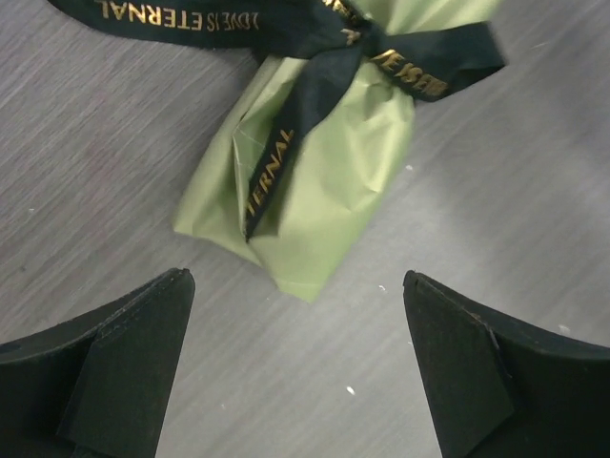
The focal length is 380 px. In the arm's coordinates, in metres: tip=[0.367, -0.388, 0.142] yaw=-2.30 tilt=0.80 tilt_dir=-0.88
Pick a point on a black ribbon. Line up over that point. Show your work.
Black ribbon: at (431, 66)
Spot straight below the gripper: (282, 253)
Offset right in the image ≈ 0.081 m
Offset up in the image ≈ 0.103 m
Image right, in the arm's axes = (cos(yaw), sin(yaw)) = (cos(-2.30), sin(-2.30)) = (-0.666, -0.746)
Image up, in the arm's axes = (-sin(yaw), cos(yaw)) = (0.746, -0.666)
Move = offset right × image right + offset up × image up = 0.081 × (-0.666, -0.746) + 0.103 × (0.746, -0.666) = (0.023, -0.129) m
Goal = tip + move = (0.367, -0.388) + (0.023, -0.129) = (0.390, -0.517) m
Length of the move = √(0.023² + (-0.129)²) = 0.131 m
Lined up to begin with (within 0.02 m)? 0.131 ≥ 0.02, so no
